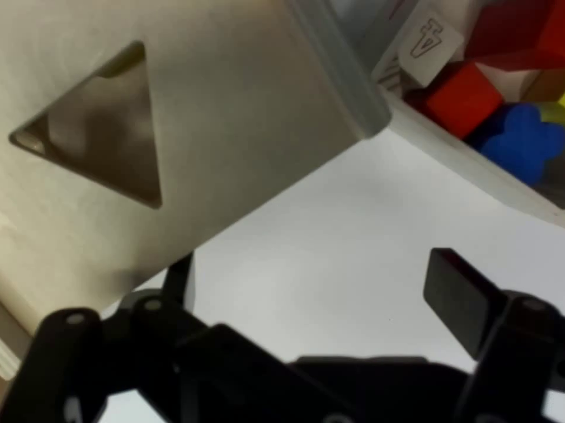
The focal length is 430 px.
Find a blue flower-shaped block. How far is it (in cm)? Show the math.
Location: (521, 141)
Edges: (491, 117), (549, 160)
Span in the image = sqrt((549 - 491)^2 + (160 - 117)^2) = 72 px
Real span ≈ 3.6 cm
Distance = focal length * real span / span in the image = 430 * 3.6 / 72 = 21.5 cm
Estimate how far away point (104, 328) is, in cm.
11.3
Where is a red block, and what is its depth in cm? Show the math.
Location: (461, 98)
Edges: (437, 78), (478, 125)
Span in the image = sqrt((478 - 437)^2 + (125 - 78)^2) = 62 px
Real span ≈ 3.2 cm
Distance = focal length * real span / span in the image = 430 * 3.2 / 62 = 22.2 cm
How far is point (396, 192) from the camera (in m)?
0.269
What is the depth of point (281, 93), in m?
0.120
